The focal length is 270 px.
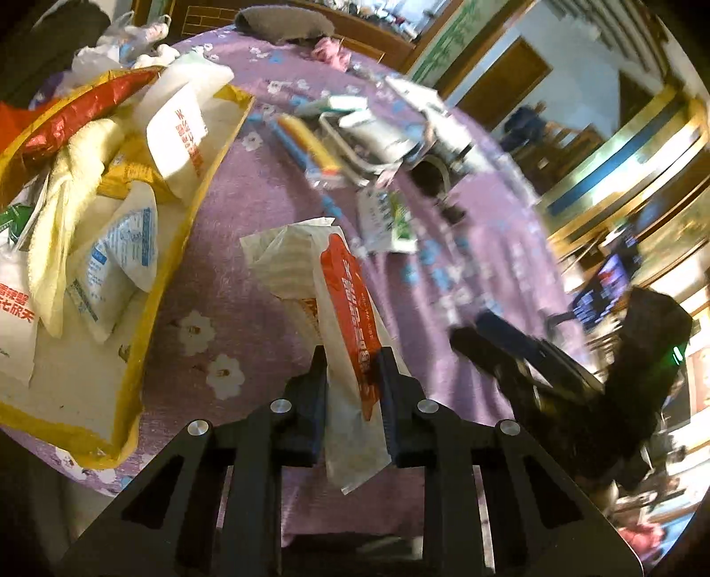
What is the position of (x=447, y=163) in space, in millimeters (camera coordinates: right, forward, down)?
(113, 282, -149)

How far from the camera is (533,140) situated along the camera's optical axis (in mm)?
2226

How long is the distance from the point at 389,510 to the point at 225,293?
0.170 m

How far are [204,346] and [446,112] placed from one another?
76.4 centimetres

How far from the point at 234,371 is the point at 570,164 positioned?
12.955ft

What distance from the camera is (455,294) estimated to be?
253mm

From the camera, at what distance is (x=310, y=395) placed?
8.4 centimetres

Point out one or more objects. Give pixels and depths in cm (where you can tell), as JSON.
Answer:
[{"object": "yellow packet", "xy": [306, 142], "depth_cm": 22.2}, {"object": "yellow-rimmed tray", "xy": [173, 262], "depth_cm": 10.6}, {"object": "red label", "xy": [342, 284], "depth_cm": 10.1}, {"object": "pale yellow cloth", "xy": [67, 209]}, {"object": "purple flowered tablecloth", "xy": [249, 213], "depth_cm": 19.0}]

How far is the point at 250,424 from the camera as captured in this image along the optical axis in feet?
0.221

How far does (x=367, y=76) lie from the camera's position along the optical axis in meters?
0.435

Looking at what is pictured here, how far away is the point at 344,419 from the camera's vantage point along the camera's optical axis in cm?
9.5

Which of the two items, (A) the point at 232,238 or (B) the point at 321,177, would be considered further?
(B) the point at 321,177

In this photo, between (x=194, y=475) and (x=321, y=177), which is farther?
(x=321, y=177)

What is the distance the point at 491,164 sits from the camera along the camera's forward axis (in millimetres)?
563

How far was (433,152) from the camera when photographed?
287 millimetres

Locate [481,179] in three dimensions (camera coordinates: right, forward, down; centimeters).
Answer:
(25.4, 45.9, -21.8)

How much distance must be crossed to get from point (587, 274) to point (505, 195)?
7.698ft

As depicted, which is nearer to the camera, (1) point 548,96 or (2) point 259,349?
(2) point 259,349
